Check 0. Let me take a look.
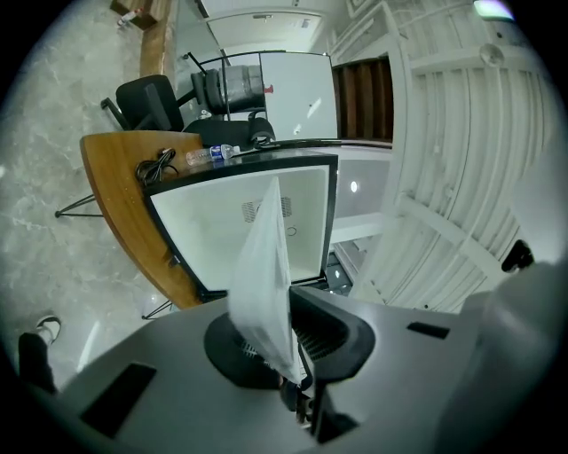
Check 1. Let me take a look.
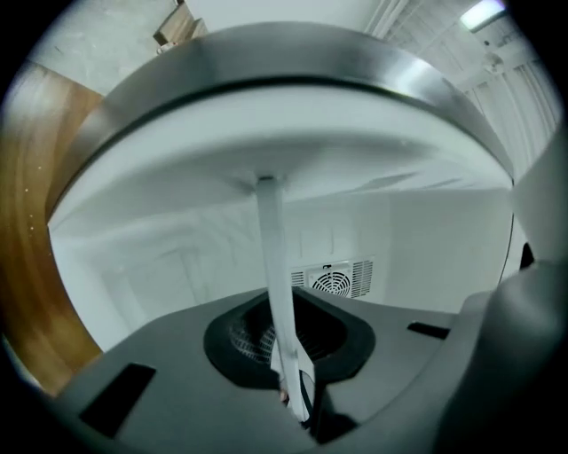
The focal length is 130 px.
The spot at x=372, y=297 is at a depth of 9.9 in.
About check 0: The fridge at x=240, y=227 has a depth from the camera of 20.6 in.
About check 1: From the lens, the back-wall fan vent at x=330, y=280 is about 9.5 in away.
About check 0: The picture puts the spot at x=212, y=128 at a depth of 29.5 in.
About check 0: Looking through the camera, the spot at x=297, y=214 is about 20.7 in away.
